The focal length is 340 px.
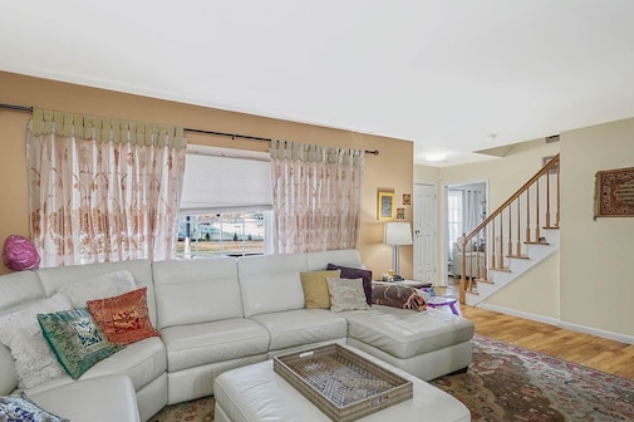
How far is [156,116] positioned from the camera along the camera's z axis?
10.3 ft

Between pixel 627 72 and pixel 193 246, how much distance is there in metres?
4.06

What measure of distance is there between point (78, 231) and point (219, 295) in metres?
1.31

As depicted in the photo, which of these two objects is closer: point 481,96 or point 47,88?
point 47,88

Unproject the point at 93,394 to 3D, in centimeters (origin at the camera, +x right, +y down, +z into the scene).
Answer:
(-109, 89, 156)

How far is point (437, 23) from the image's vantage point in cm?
201

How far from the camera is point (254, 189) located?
12.3 ft

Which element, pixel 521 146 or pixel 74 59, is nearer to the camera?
pixel 74 59

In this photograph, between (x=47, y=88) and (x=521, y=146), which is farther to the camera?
(x=521, y=146)

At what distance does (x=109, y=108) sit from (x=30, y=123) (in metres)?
0.60

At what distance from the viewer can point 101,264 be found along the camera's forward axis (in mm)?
2622

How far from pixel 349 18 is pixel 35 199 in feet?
8.99

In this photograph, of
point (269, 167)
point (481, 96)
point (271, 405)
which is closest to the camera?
point (271, 405)

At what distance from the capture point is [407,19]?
6.45 feet

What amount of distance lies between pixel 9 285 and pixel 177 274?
115cm

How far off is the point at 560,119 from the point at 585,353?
2496 mm

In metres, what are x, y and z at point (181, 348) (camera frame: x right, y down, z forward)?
(-0.95, 0.96, 2.29)

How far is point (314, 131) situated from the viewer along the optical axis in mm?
4150

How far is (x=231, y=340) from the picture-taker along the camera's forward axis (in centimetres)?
247

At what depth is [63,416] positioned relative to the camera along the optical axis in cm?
139

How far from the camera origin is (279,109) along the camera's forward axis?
353 centimetres

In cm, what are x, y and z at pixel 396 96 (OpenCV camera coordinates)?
(71, -105, 316)

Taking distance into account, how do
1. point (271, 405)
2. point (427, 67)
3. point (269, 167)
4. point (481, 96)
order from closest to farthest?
point (271, 405) < point (427, 67) < point (481, 96) < point (269, 167)
